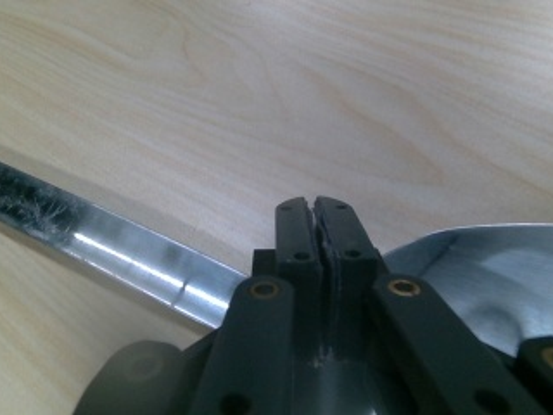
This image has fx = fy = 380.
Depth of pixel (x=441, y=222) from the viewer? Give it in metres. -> 0.113 metres
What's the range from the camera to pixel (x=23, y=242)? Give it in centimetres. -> 12.7 centimetres
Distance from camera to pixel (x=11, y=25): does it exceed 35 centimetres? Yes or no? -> no
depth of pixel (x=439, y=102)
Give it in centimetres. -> 13.2 centimetres
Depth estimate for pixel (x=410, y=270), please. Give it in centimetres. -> 9.2 centimetres
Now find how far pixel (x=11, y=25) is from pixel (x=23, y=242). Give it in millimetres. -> 118 millimetres
